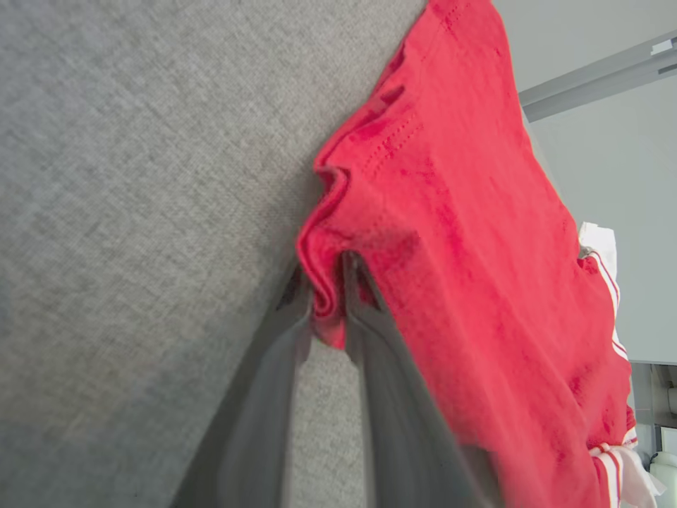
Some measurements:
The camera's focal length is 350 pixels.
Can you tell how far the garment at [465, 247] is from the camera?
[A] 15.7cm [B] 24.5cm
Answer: A
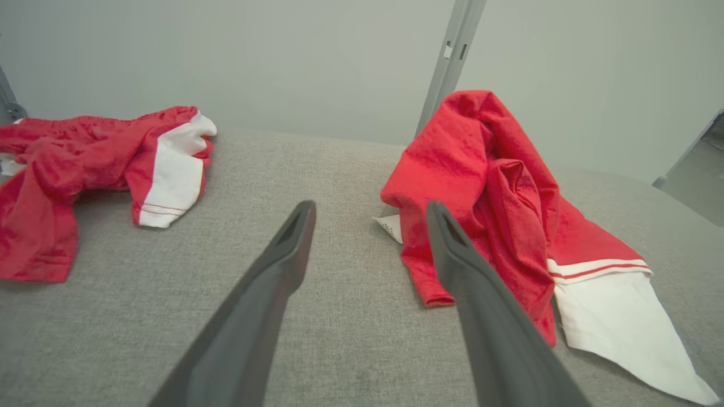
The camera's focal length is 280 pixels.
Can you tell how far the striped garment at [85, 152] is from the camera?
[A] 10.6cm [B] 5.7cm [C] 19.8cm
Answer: C
